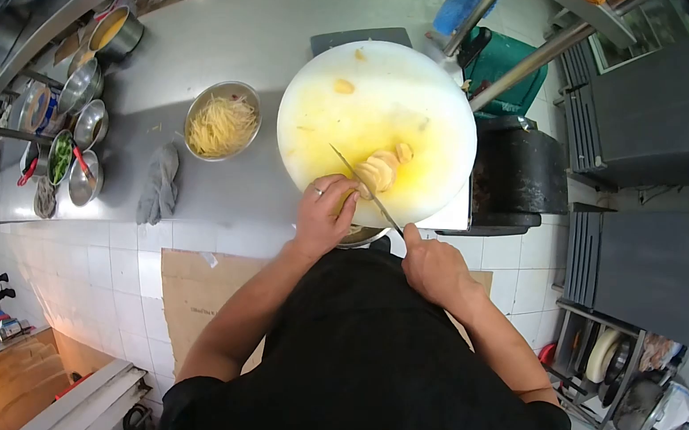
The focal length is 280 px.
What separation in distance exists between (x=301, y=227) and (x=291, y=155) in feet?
0.439

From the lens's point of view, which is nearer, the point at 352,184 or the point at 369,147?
the point at 352,184

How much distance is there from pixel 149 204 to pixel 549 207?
957 millimetres

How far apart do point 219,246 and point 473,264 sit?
138.1cm

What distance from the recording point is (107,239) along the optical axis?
121.4cm

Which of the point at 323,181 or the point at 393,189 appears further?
the point at 393,189

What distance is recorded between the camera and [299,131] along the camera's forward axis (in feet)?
1.506

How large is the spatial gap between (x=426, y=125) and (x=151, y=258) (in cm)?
157.2

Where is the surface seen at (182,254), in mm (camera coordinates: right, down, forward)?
(-904, 205, 1331)

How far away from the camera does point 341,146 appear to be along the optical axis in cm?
46.3

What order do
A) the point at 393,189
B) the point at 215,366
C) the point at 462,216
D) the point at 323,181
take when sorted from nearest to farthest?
the point at 215,366
the point at 323,181
the point at 393,189
the point at 462,216

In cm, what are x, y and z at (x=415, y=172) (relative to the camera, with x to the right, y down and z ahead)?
(12.3, -7.5, 46.0)

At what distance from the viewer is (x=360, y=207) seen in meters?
0.453

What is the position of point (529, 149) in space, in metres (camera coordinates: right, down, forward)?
(0.460, -0.175, 0.561)

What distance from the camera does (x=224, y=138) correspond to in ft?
1.627

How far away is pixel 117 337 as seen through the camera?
121.5 centimetres

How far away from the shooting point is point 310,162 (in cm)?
46.0

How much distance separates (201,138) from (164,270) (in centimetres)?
120.2

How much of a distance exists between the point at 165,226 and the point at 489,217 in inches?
60.80

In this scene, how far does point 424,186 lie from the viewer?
0.461 metres

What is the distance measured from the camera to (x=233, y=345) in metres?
0.323

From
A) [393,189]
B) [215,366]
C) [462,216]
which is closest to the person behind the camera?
[215,366]

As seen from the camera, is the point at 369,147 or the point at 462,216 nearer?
the point at 369,147
